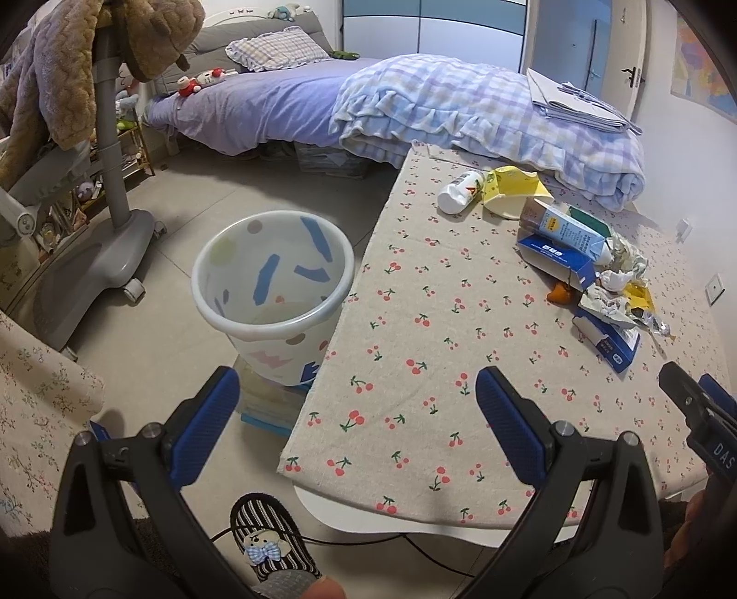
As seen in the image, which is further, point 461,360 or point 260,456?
point 260,456

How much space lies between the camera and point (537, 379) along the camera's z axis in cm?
20.5

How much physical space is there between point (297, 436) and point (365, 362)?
0.260 feet

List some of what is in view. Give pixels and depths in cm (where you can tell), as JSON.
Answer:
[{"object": "slipper", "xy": [270, 539]}, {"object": "bin", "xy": [272, 295], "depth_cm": 46.1}]

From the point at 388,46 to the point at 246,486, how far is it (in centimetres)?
297.3

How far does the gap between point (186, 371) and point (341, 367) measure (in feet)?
1.587

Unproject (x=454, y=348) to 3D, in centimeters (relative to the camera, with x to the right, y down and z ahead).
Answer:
(8.3, 4.9, 22.9)

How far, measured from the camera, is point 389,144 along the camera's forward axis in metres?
0.593

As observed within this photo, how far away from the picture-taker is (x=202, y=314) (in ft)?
0.825

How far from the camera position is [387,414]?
0.192 metres

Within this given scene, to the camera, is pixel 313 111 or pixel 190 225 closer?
pixel 313 111

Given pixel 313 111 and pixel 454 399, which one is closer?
pixel 454 399

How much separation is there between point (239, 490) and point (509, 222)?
0.618 m

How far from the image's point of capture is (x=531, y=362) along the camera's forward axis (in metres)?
0.216

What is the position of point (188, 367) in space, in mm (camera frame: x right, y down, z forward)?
(-371, 168, 528)

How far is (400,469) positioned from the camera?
164mm

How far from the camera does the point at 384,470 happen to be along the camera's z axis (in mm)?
163

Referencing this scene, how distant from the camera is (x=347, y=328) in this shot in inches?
9.50
